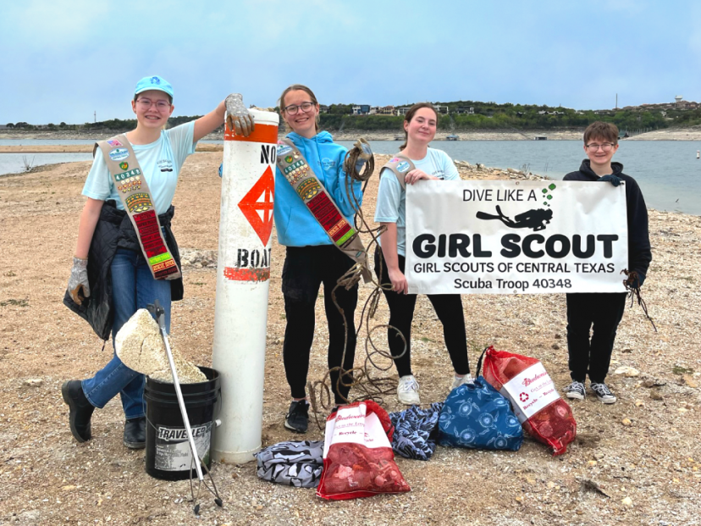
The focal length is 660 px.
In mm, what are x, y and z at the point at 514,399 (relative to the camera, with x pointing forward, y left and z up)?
(4385, -1096, -911)

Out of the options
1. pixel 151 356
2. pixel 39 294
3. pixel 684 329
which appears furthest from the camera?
pixel 39 294

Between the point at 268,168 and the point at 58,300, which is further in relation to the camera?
the point at 58,300

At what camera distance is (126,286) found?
3.94 metres

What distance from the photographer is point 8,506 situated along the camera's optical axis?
11.7 feet

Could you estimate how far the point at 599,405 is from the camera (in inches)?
199

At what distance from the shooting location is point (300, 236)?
4.11 m

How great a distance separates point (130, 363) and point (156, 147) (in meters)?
1.28

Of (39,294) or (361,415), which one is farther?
(39,294)

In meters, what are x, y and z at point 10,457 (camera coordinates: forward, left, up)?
(4.14, 2.13, -1.22)

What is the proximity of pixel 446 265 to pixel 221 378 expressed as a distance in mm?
1959

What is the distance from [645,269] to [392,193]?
2118 mm

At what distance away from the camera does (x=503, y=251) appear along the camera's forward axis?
5110mm

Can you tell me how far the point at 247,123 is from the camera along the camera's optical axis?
12.0 feet

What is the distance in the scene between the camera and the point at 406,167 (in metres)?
4.72

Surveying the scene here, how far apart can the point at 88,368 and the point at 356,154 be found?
11.0 feet

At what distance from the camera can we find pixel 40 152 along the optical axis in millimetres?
69867

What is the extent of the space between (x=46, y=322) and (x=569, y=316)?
17.7 ft

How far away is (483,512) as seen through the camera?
3522 mm

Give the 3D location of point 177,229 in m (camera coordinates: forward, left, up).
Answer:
(12.86, 3.37, 0.66)

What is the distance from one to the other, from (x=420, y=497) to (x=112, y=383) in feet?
6.43

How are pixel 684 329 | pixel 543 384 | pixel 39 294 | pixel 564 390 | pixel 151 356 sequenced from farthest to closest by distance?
pixel 39 294
pixel 684 329
pixel 564 390
pixel 543 384
pixel 151 356
